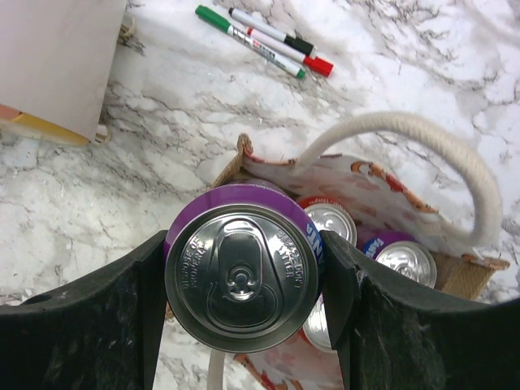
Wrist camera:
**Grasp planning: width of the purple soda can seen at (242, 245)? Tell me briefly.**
Somewhere near 57 millimeters.

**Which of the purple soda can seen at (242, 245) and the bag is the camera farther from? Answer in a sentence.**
It's the bag.

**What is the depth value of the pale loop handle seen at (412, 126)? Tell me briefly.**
127 millimeters or so.

